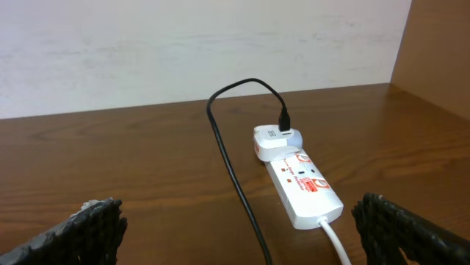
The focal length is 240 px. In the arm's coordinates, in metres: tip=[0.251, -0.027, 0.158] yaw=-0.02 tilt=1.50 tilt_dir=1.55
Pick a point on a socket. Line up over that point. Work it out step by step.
Socket: at (305, 187)
Spot straight below the gripper: below the image
Gap right in the image: about 0.086 m
Gap up in the image: about 0.164 m
Image right, in the arm's axes = (cos(yaw), sin(yaw)) = (cos(-0.02), sin(-0.02)) = (1.000, -0.020)
Image up, in the arm's axes = (-sin(yaw), cos(yaw)) = (0.020, 1.000)
Move = gap right * image right + gap up * image up = 0.086 * (1.000, -0.020) + 0.164 * (0.020, 1.000) = (0.089, 0.162) m
New position = tip + move = (0.251, -0.027) + (0.089, 0.162) = (0.340, 0.135) m
Distance to move = sqrt(0.089^2 + 0.162^2) = 0.185 m
Already lined up (within 0.02 m)? 0.185 >= 0.02, so no
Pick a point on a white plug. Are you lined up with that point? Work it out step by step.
White plug: at (273, 140)
Spot straight below the gripper: below the image
Gap right in the image: about 0.053 m
Gap up in the image: about 0.230 m
Image right, in the arm's axes = (cos(yaw), sin(yaw)) = (cos(-0.02), sin(-0.02)) = (1.000, -0.020)
Image up, in the arm's axes = (-sin(yaw), cos(yaw)) = (0.020, 1.000)
Move = gap right * image right + gap up * image up = 0.053 * (1.000, -0.020) + 0.230 * (0.020, 1.000) = (0.058, 0.229) m
New position = tip + move = (0.251, -0.027) + (0.058, 0.229) = (0.309, 0.202) m
Distance to move = sqrt(0.058^2 + 0.229^2) = 0.236 m
Lined up (within 0.02 m)? 0.236 >= 0.02, so no
